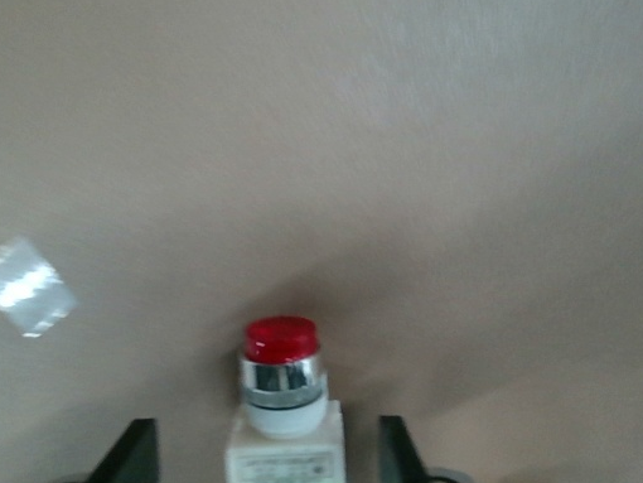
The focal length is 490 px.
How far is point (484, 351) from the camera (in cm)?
17.1
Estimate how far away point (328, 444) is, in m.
0.154
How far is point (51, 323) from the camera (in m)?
0.172
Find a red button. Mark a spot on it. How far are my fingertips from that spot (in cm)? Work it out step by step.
Where the fingertips would meet: pixel (269, 437), depth ≈ 16.4 cm
Red button: pixel (278, 341), depth ≈ 15.2 cm
Forward = object depth − fingertip depth = 15.2 − 16.4 = -1.2 cm
Right of the fingertips ≈ 0.3 cm
Down from the fingertips ≈ -3.5 cm
Total distance = √(forward² + right² + down²) = √((-1.2)² + 0.3² + (-3.5)²) = 3.7 cm
